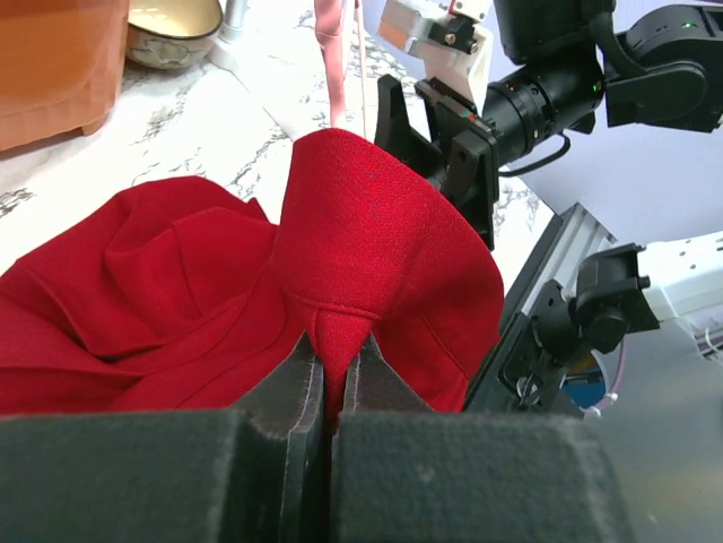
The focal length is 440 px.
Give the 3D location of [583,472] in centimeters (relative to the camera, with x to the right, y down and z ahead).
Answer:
(1.5, 1.4, 3.1)

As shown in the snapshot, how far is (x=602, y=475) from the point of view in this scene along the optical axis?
31mm

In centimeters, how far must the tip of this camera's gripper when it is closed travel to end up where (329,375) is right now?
5.2

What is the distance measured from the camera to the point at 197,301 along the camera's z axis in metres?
0.327

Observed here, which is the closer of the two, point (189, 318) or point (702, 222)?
point (189, 318)

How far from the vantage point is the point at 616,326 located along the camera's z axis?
430 millimetres

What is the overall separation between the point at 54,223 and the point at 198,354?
0.172 m

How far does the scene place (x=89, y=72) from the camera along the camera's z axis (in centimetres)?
33.4

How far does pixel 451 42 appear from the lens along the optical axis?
0.819 ft

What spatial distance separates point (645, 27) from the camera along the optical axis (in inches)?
11.51

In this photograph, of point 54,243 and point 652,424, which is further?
point 652,424

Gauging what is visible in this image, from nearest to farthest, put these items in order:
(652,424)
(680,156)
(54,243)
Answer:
1. (54,243)
2. (652,424)
3. (680,156)

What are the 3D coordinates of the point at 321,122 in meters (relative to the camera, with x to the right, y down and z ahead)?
(-0.054, -0.193, 0.555)

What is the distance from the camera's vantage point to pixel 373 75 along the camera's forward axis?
2.158 feet

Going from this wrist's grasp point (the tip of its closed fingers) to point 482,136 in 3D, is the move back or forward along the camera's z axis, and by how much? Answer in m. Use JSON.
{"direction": "forward", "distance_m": 0.113}

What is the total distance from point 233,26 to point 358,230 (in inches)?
19.69

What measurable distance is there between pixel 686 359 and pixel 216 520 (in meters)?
0.820

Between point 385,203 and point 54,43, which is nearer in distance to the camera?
point 385,203

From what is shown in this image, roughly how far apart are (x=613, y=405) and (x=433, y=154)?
417 millimetres

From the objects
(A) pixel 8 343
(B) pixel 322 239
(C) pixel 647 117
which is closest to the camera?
(B) pixel 322 239

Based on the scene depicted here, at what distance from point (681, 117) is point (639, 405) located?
16.59 inches

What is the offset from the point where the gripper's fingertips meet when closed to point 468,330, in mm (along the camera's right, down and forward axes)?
(43, 0, 8)

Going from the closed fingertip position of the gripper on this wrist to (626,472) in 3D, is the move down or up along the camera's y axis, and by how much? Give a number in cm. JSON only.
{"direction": "down", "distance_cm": 20.5}

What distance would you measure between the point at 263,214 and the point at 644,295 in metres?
0.369

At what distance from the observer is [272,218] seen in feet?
1.479

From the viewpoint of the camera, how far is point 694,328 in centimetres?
70.9

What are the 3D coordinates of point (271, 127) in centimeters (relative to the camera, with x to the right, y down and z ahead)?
(-10.8, -17.3, 51.1)
